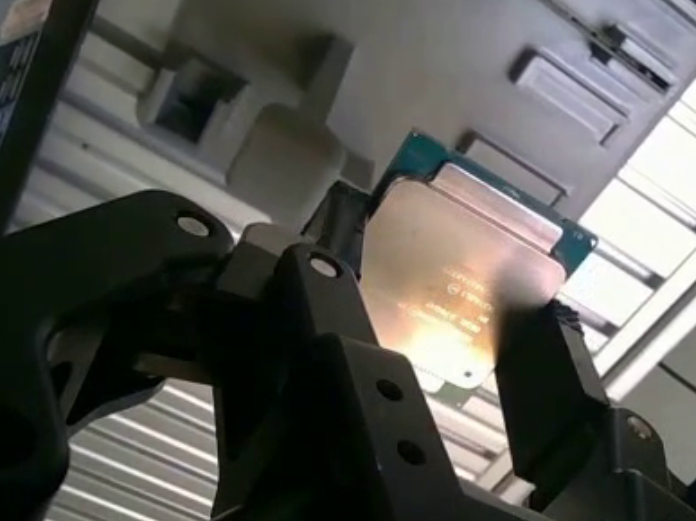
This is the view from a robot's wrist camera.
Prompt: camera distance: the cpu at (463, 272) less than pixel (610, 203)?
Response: Yes

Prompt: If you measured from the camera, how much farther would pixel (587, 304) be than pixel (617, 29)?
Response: 3.1 in

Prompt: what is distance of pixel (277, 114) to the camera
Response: 8.5 in

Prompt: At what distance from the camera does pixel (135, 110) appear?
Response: 14.4 in

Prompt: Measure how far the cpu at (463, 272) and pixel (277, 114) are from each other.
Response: 4.1 in

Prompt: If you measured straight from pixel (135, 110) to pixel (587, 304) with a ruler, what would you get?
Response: 10.3 in

